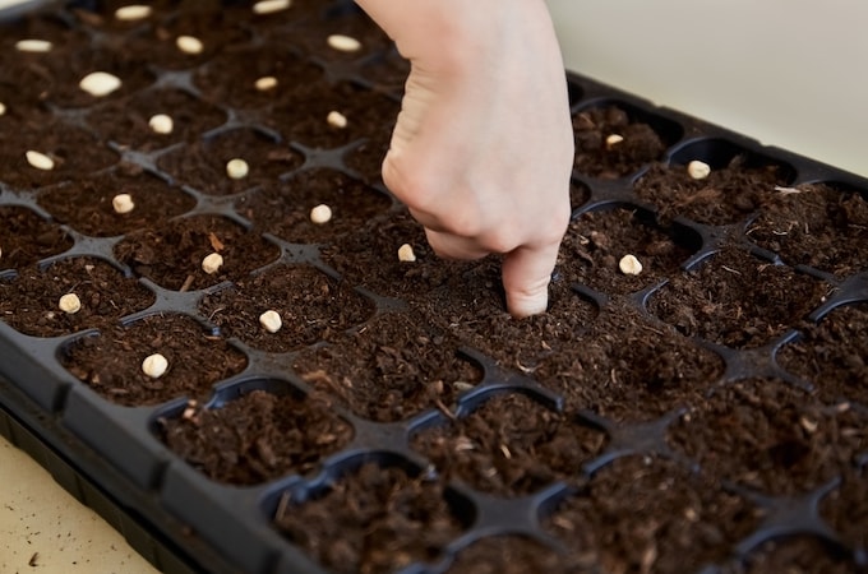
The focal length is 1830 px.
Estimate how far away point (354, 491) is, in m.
0.451
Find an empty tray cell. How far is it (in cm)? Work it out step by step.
Location: (508, 447)
Edge pixels: (414, 447), (603, 441)
Size in pixels = √((603 - 414)² + (447 - 441)²) = 189 px
True size ≈ 4.8 cm
Depth = focal length × true size / size in pixels = 1830 × 4.8 / 189 = 46.5 cm
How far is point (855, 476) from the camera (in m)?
0.449
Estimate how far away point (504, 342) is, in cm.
50.0
